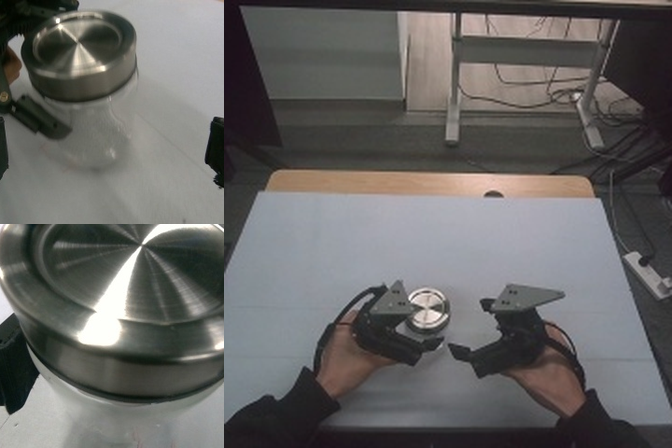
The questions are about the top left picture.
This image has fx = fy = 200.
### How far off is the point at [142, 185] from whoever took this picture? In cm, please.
About 19.6 centimetres from the camera.

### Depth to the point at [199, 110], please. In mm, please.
248 millimetres or so.

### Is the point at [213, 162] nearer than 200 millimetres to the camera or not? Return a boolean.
True

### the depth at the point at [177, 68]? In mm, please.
296 millimetres, roughly.

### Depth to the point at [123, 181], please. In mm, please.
I'd say 198 millimetres.

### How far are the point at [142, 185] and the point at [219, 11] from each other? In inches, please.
The distance is about 14.0 inches.

